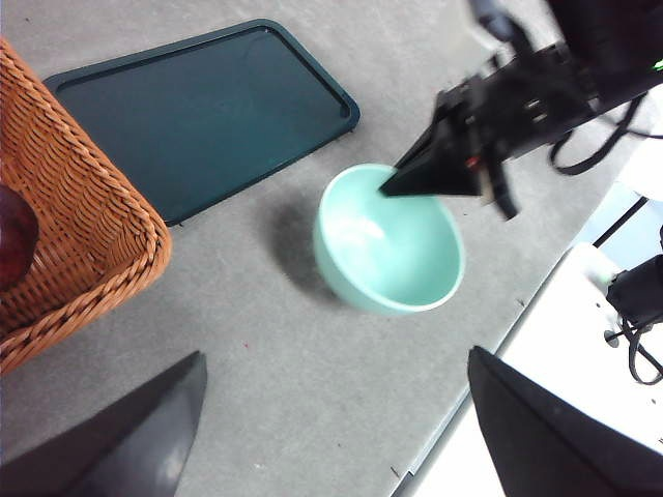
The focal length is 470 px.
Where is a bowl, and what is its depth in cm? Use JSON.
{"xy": [387, 242], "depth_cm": 41.5}
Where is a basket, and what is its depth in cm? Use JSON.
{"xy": [93, 238], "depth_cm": 32.2}
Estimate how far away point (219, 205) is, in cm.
39.7
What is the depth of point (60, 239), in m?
0.326
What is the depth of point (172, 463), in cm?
10.3
